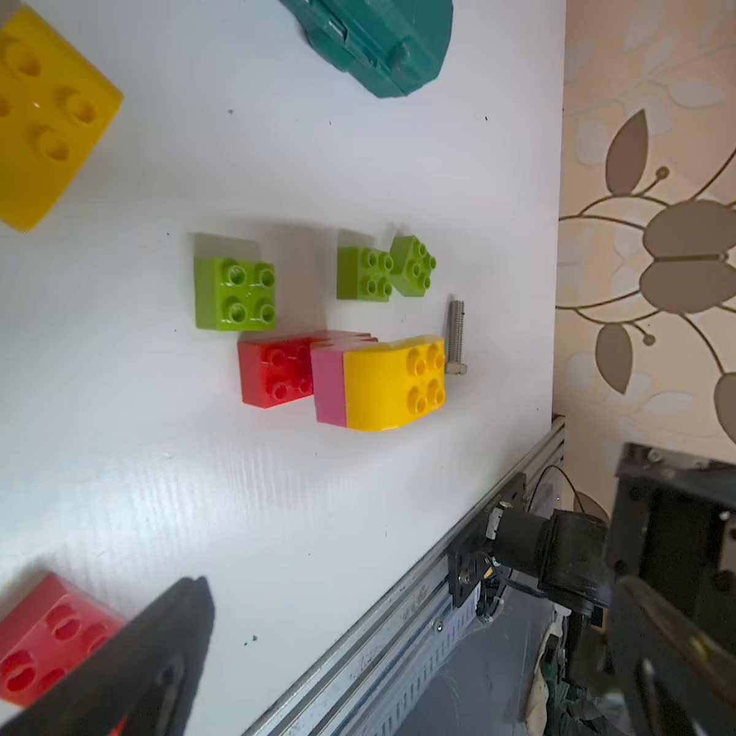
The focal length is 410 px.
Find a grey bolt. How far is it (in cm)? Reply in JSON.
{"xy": [456, 338], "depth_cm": 37.7}
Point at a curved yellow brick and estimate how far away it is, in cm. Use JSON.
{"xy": [11, 118], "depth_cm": 12.7}
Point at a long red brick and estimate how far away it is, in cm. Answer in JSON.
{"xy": [40, 636], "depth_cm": 14.4}
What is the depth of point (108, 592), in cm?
17.6
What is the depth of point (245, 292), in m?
0.195
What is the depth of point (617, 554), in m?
0.247
